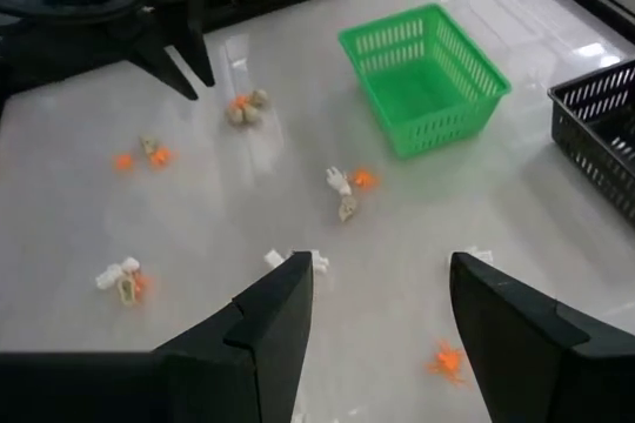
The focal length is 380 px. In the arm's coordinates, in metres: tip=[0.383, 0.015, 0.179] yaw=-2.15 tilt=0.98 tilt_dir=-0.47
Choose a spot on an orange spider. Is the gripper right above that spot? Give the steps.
Orange spider: at (446, 364)
Spot straight below the gripper: (414, 390)
Gap right in the image: about 0.023 m
Gap up in the image: about 0.015 m
Image right, in the arm's axes = (cos(yaw), sin(yaw)) = (cos(-2.15), sin(-2.15)) = (-0.547, -0.837)
Image up, in the arm's axes = (-sin(yaw), cos(yaw)) = (0.837, -0.547)
Move = gap right * image right + gap up * image up = 0.023 * (-0.547, -0.837) + 0.015 * (0.837, -0.547) = (0.000, -0.027) m
Target = tip + move = (0.383, 0.015) + (0.000, -0.027) = (0.383, -0.012) m
Length of the move = sqrt(0.000^2 + (-0.027)^2) = 0.027 m
Lined up (within 0.02 m)? 0.027 >= 0.02, so no
